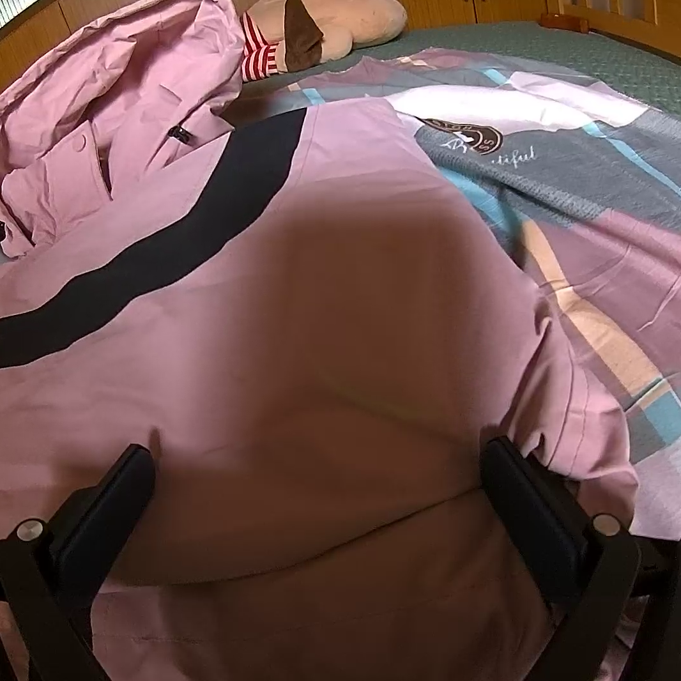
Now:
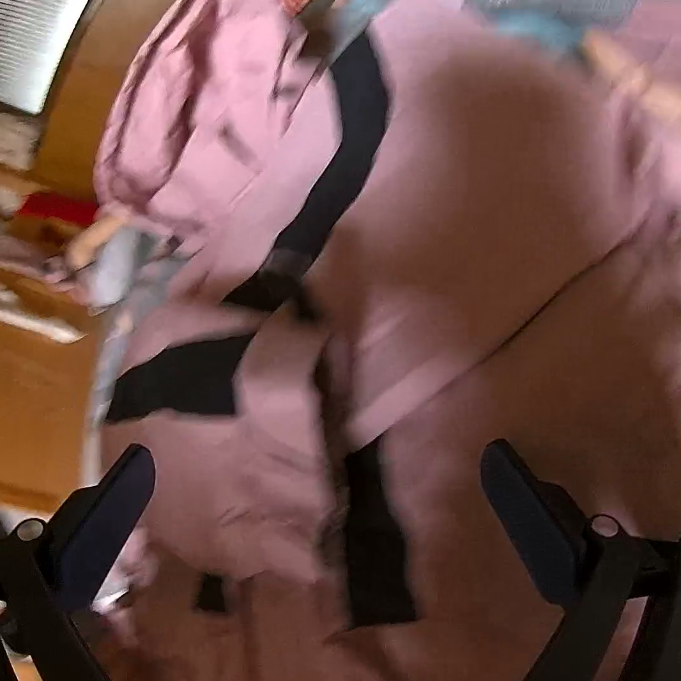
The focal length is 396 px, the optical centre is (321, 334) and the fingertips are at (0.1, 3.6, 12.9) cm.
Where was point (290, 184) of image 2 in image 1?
[118, 230]
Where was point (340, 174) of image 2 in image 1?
[170, 245]
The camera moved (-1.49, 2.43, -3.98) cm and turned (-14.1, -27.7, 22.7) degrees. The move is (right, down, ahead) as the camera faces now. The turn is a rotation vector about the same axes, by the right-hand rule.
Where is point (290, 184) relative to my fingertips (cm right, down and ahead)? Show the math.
Match in image 1: (118, 230)
Lens distortion: too large to triangulate
Estimated depth ≈ 24.0 cm
Right of the camera ≈ -2.0 cm
Down from the camera ≈ -9.6 cm
Offset = (right, down, depth) - fingertips = (-2.0, -9.6, 24.0) - (0.1, 3.6, 12.9) = (-2.1, -13.2, 11.1) cm
Between the fingers? no
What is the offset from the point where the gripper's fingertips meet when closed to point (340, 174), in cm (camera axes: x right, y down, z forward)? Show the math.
Match in image 1: (170, 245)
Lens distortion: too large to triangulate
Estimated depth ≈ 19.7 cm
Right of the camera ≈ 1.0 cm
Down from the camera ≈ -8.5 cm
Offset = (right, down, depth) - fingertips = (1.0, -8.5, 19.7) - (0.1, 3.6, 12.9) = (0.9, -12.1, 6.8) cm
Between the fingers? no
